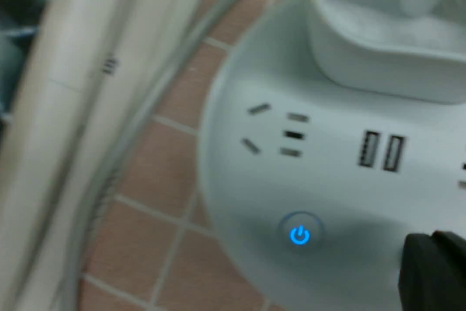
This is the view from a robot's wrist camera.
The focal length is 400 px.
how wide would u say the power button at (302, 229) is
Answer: 0.016 meters.
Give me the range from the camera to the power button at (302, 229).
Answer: 0.140 meters.
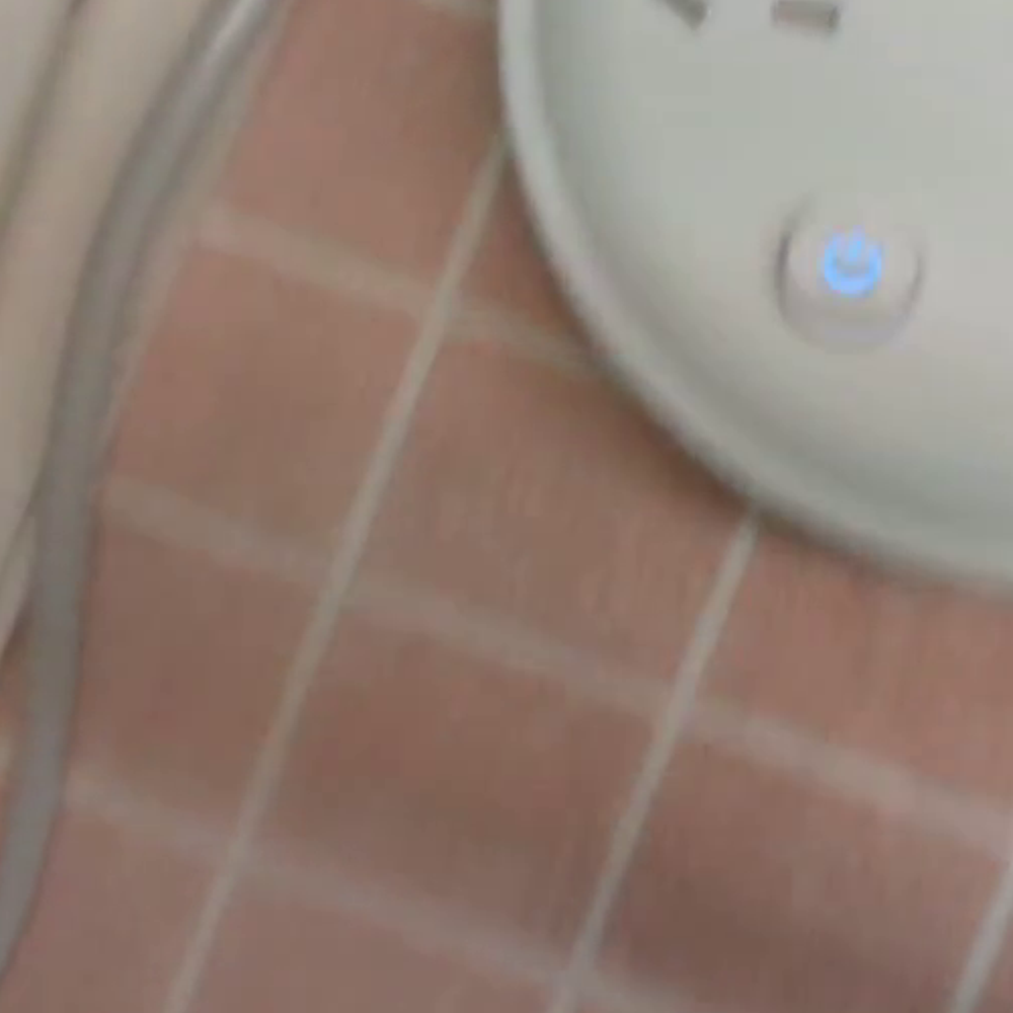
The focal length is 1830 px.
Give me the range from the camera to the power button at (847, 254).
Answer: 0.202 meters.
